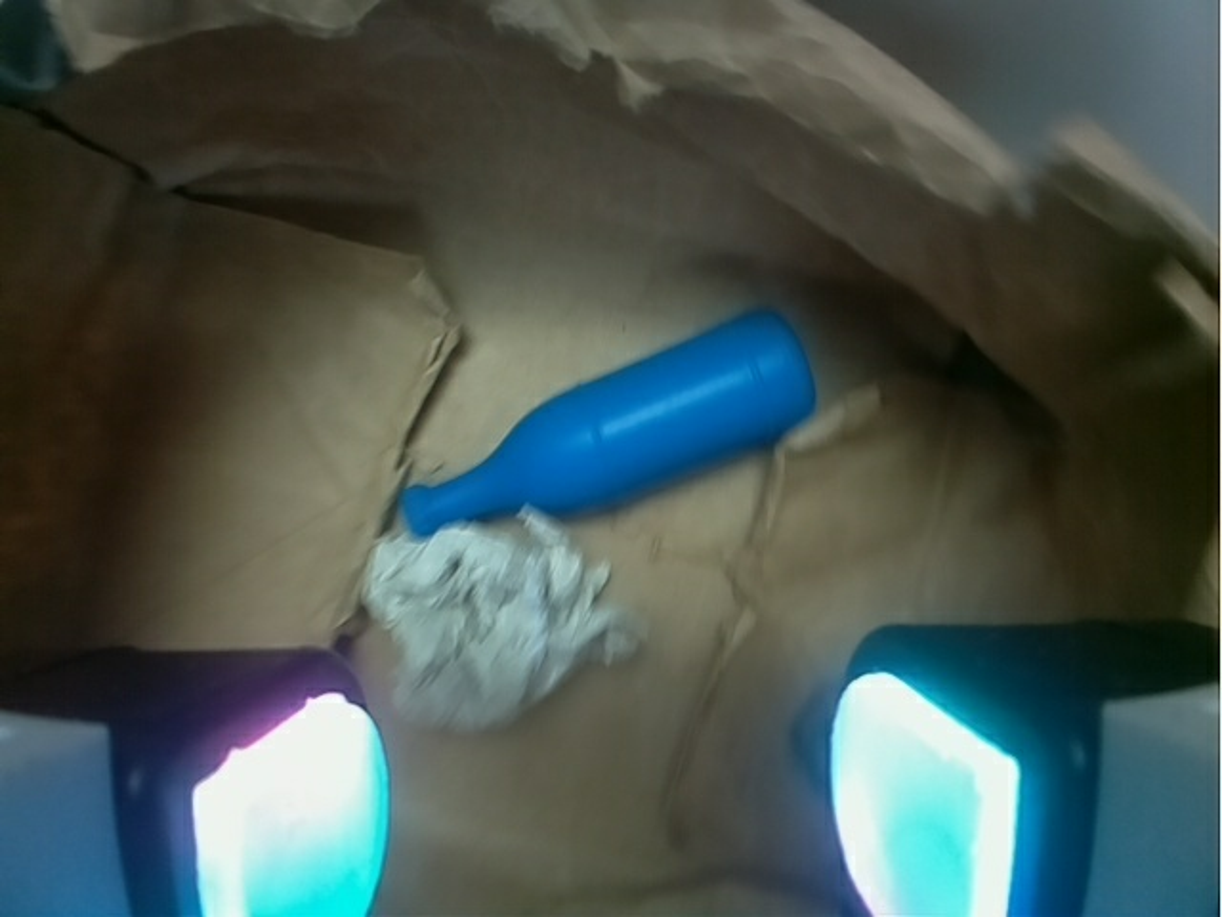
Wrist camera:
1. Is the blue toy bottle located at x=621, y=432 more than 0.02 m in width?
Yes
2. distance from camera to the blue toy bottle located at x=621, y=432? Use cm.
15.8 cm
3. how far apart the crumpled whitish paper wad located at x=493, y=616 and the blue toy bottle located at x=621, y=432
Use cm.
5.5 cm
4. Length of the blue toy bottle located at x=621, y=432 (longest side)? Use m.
0.110 m
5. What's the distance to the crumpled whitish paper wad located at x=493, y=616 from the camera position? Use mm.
153 mm
